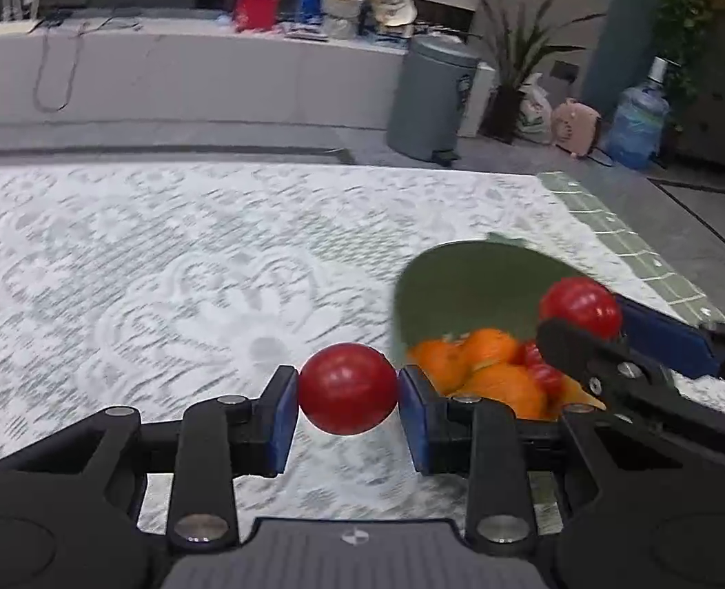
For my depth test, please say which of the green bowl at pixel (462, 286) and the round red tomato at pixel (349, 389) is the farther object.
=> It's the green bowl.
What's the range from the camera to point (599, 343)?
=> Roughly 6.1 inches from the viewpoint.
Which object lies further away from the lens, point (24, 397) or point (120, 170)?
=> Probably point (120, 170).
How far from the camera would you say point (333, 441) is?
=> Point (333, 441) sits about 12.2 inches away.
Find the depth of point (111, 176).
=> The depth is 19.2 inches.
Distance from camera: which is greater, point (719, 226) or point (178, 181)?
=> The more distant is point (719, 226).
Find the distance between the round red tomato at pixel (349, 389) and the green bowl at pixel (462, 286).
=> roughly 9.7 inches
